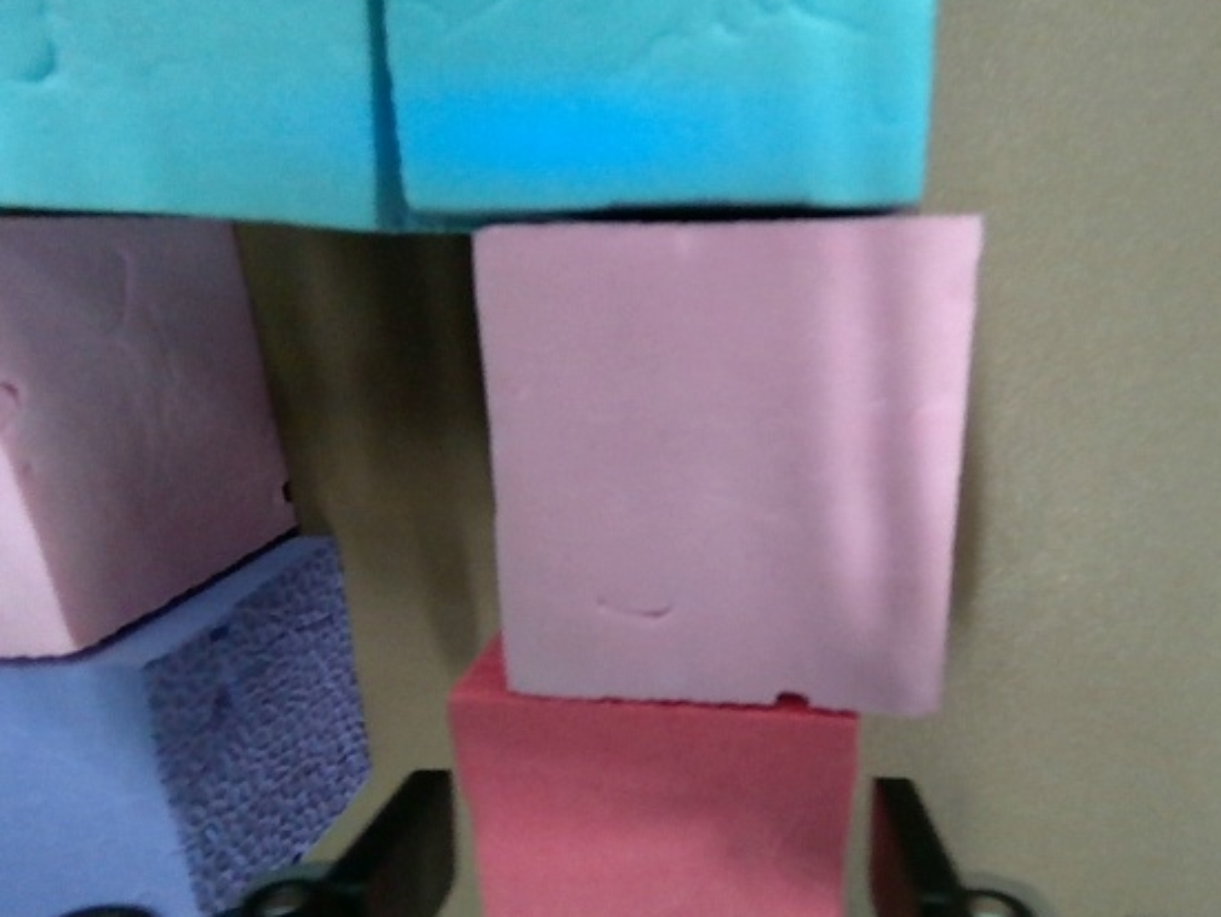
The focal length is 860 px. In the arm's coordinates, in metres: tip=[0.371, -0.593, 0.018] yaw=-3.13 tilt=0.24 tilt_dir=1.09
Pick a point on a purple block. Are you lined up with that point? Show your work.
Purple block: pixel (180, 760)
Where the gripper would land: (663, 834)
Offset right in the picture ≈ -0.073 m
Offset up in the picture ≈ 0.031 m
Picture right, in the arm's axes = (cos(yaw), sin(yaw)) = (cos(-3.13), sin(-3.13)) = (-1.000, -0.012)
Picture up, in the arm's axes = (-sin(yaw), cos(yaw)) = (0.012, -1.000)
Move = offset right * picture right + offset up * picture up = -0.073 * (-1.000, -0.012) + 0.031 * (0.012, -1.000) = (0.073, -0.030) m
Goal = tip + move = (0.371, -0.593) + (0.073, -0.030) = (0.444, -0.623) m
Length of the move = sqrt(0.073^2 + (-0.030)^2) = 0.079 m
Lined up (within 0.02 m)? 0.079 >= 0.02, so no
